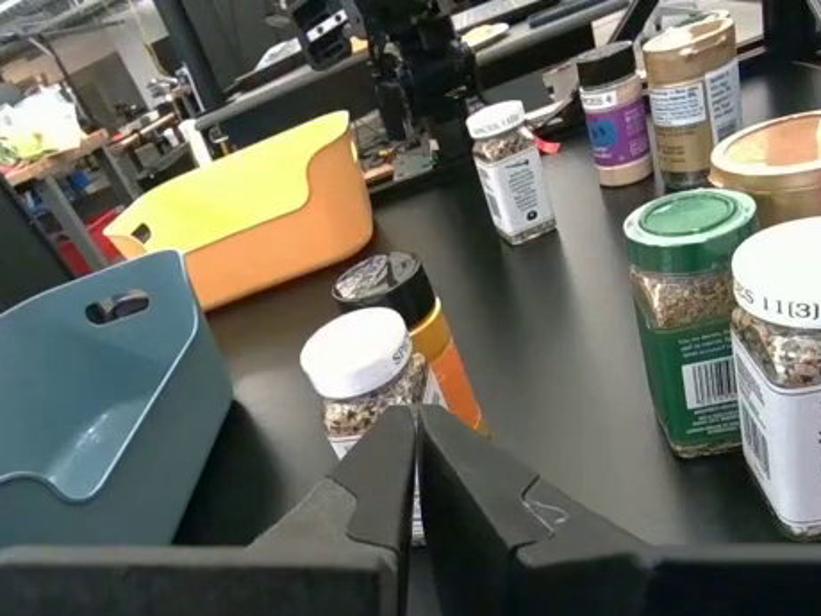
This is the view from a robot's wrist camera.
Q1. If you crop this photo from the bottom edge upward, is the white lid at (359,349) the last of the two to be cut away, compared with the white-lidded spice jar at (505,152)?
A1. No

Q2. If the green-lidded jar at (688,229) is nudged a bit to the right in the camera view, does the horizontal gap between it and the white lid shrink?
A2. No

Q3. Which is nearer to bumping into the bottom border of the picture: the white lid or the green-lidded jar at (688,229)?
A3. The white lid

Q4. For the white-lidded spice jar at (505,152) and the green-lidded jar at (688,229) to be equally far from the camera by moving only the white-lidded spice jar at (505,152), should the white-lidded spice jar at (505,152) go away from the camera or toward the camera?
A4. Toward the camera

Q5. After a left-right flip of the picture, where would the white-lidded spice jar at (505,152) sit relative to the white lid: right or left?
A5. Left

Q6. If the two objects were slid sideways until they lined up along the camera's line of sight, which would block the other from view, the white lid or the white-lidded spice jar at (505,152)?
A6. The white lid

